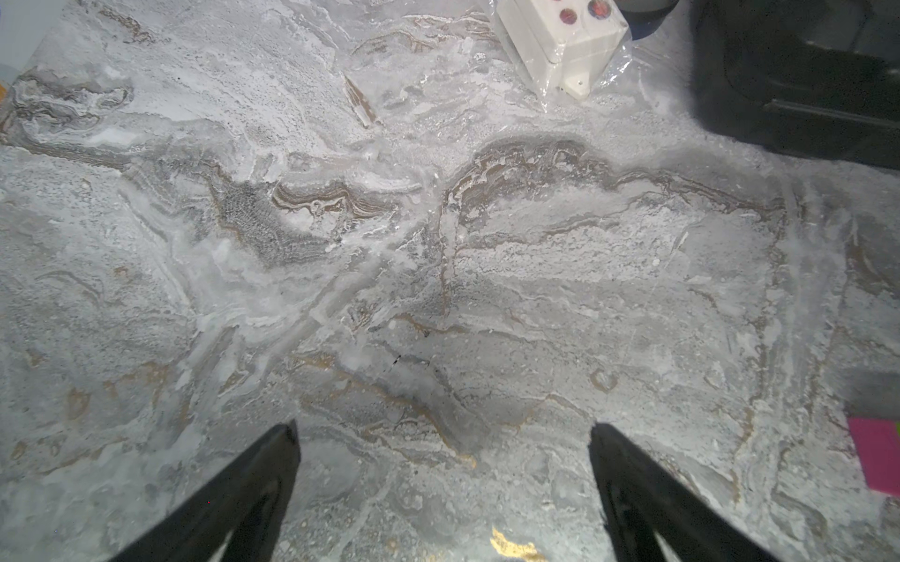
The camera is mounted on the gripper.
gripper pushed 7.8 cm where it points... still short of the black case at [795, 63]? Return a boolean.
True

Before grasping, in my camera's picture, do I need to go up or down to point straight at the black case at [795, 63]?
Up

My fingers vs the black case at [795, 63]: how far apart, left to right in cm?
18.6 cm to the right

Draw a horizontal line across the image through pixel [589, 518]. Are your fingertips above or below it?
Above

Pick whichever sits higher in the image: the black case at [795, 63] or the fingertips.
The black case at [795, 63]

